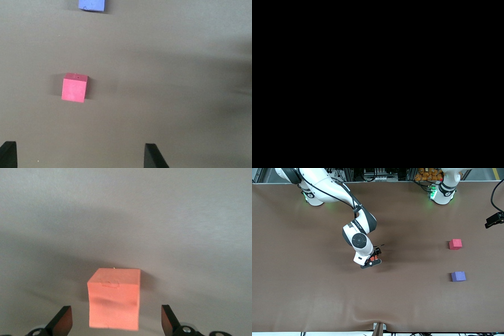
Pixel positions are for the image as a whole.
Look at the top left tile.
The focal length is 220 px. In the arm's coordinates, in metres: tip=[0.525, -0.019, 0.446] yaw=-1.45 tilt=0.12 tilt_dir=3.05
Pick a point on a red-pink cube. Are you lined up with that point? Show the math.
Red-pink cube: at (74, 88)
Going straight down, the gripper lands at: (94, 63)
Gap right in the image ≈ -0.052 m
Gap up in the image ≈ -0.057 m
Image right, in the arm's axes = (cos(yaw), sin(yaw)) = (cos(-1.45), sin(-1.45)) = (0.121, -0.993)
Image up, in the arm's axes = (-sin(yaw), cos(yaw)) = (0.993, 0.121)
Move = gap right · image right + gap up · image up = -0.052 · (0.121, -0.993) + (-0.057) · (0.993, 0.121) = (-0.063, 0.045) m
Goal = tip + move = (0.525, -0.019) + (-0.063, 0.045) = (0.462, 0.026) m
Distance to move = √((-0.063)² + 0.045²) = 0.077 m
Lined up (within 0.02 m)? 0.077 ≥ 0.02, so no
